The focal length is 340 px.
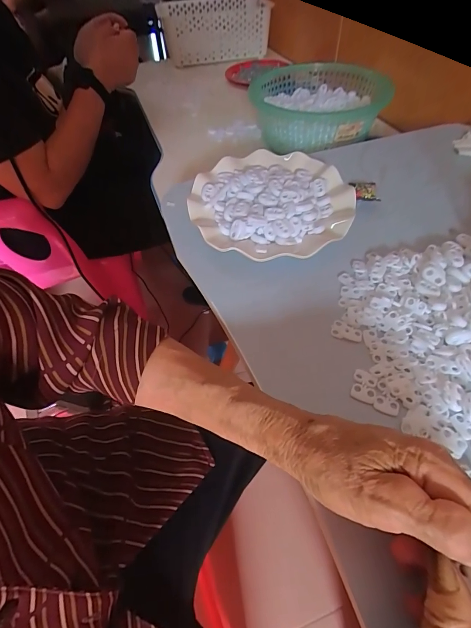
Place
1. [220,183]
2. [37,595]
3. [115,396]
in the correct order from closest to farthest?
1. [37,595]
2. [115,396]
3. [220,183]

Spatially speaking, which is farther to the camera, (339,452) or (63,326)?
(63,326)

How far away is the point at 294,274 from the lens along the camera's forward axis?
12.82 inches

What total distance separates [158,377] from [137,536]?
0.641ft

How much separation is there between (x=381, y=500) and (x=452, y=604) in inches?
1.84

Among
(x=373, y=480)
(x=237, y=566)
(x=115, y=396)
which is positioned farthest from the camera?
(x=237, y=566)

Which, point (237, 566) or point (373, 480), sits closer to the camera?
point (373, 480)

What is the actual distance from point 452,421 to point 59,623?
0.300m

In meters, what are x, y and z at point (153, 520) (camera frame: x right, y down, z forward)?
(-0.086, 0.217, 0.355)

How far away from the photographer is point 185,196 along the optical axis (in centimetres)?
39.4

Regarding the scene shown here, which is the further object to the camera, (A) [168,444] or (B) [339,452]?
(A) [168,444]

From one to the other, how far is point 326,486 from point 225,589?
75.7 cm

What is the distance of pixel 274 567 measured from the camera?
0.751m

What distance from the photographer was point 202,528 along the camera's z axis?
1.202ft

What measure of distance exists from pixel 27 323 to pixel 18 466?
0.330 ft

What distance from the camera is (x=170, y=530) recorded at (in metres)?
0.358

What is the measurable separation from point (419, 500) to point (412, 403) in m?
0.111

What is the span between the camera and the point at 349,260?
346mm

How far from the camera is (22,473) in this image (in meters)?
0.240

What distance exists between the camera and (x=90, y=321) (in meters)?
0.276

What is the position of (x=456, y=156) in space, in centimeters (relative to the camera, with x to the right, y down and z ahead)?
(29.1, -20.7, 44.5)

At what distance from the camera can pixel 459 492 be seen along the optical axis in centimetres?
16.2

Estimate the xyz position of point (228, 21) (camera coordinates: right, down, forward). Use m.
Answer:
(-0.015, -0.633, 0.731)
